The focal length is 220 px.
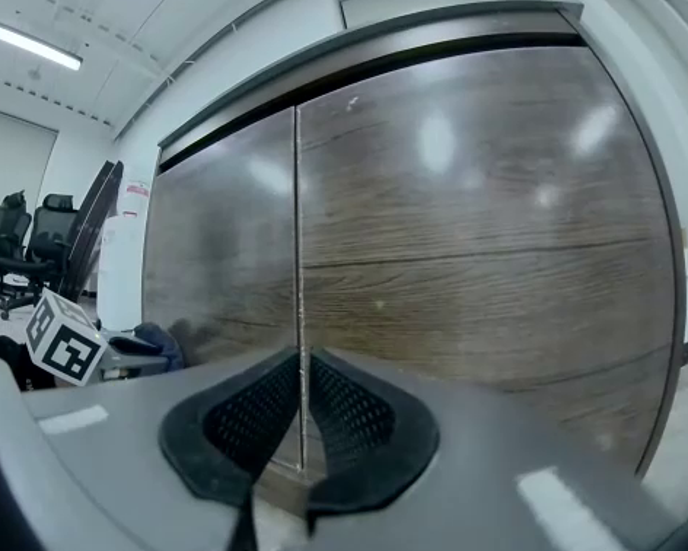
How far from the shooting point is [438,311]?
6.70 inches

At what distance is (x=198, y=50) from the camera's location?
3.821 feet

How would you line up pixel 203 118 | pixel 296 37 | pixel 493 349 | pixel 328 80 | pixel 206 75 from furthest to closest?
pixel 206 75 → pixel 296 37 → pixel 203 118 → pixel 328 80 → pixel 493 349

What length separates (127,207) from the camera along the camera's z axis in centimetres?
105.6

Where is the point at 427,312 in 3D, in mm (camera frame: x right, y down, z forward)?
(66, 30, 173)

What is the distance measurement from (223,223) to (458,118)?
11.49 inches

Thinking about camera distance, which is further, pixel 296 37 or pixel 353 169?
pixel 296 37

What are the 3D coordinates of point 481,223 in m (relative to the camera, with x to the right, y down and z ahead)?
(0.108, -0.037, 0.157)

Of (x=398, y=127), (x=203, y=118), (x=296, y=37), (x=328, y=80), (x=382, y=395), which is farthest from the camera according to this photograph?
(x=296, y=37)

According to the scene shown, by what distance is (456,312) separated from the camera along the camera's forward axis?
16.5 centimetres

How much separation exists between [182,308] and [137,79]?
332.8cm

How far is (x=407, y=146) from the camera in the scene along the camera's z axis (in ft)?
0.572

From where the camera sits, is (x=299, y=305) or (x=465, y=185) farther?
(x=299, y=305)

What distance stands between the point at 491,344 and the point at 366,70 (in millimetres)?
300

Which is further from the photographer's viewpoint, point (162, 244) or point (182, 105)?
point (182, 105)

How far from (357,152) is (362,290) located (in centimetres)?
13.0

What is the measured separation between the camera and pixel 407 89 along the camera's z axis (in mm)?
170

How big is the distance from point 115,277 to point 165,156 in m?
1.348

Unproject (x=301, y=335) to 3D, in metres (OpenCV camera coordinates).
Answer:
(-0.041, 0.061, 0.213)

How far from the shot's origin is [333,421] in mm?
93

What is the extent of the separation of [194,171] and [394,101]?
0.323 m

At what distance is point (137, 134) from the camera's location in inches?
62.77

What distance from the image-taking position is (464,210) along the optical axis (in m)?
0.161
